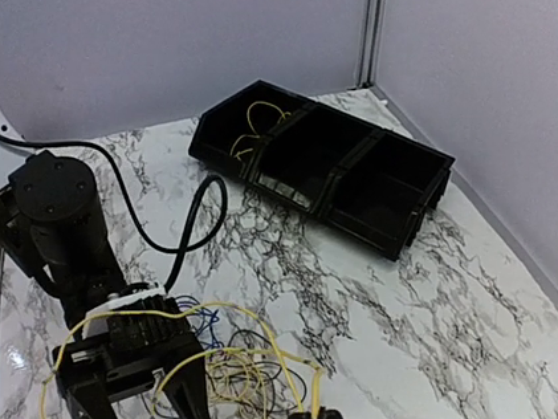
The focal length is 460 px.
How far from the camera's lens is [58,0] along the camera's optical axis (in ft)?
2.180

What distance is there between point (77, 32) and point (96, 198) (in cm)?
57.6

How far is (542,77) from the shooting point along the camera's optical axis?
20.11 inches

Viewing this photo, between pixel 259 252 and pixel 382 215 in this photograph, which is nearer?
pixel 259 252

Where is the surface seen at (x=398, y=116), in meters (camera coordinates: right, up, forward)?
(0.235, 0.185, 0.873)

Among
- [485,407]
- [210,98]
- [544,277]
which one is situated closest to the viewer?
[485,407]

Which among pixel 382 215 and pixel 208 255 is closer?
pixel 208 255

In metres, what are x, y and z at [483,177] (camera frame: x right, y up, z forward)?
(0.325, 0.051, 0.679)

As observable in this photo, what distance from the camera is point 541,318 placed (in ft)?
1.687

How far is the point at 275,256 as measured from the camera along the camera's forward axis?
0.597 meters

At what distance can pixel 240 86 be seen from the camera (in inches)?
35.49

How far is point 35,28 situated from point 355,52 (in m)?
0.647

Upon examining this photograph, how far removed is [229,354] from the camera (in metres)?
0.493

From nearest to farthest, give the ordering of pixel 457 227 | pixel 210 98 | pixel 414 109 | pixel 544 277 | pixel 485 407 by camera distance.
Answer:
1. pixel 485 407
2. pixel 544 277
3. pixel 457 227
4. pixel 414 109
5. pixel 210 98

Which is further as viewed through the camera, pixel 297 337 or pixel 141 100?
pixel 141 100

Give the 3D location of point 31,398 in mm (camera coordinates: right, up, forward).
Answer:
(-284, -213, 439)

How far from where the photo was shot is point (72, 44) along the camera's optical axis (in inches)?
28.51

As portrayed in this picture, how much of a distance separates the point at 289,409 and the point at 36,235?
30.7cm

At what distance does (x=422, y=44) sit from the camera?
756 millimetres

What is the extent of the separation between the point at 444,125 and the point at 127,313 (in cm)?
66.6

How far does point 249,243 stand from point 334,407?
9.90 inches

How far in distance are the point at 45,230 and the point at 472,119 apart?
24.81 inches

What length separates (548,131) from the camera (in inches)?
20.68
